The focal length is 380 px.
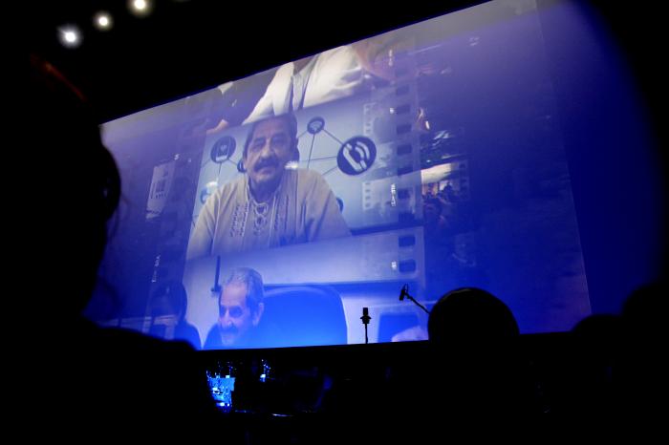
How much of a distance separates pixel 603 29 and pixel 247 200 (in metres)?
3.26

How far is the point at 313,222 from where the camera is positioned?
3324 millimetres

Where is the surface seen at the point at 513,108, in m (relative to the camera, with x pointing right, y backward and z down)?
(1.39, -2.95, -0.88)

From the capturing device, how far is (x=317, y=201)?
338cm

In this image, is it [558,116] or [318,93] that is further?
[318,93]

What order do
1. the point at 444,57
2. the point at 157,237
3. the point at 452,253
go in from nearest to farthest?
the point at 452,253
the point at 444,57
the point at 157,237

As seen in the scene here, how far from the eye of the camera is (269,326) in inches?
125

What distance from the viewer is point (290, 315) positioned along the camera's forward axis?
3143 millimetres

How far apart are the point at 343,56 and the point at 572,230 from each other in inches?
102

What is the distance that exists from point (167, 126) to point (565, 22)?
4.18 m

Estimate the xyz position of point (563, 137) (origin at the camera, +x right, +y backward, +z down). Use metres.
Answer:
(1.65, -2.74, -0.62)

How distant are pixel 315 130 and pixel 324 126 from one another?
0.30ft

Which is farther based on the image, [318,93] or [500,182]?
[318,93]

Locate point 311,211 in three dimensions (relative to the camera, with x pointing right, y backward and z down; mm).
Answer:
(-208, -3385, -98)

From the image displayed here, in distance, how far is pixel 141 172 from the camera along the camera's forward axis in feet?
14.8

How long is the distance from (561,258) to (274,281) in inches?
85.5

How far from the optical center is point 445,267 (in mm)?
2730

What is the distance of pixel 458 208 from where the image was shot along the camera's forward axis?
285 centimetres

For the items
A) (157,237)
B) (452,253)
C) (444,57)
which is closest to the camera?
(452,253)

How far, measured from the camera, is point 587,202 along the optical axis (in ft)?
8.37

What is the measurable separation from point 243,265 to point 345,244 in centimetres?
100

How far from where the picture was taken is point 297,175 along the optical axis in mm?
3557

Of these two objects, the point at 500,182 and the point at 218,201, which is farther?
the point at 218,201
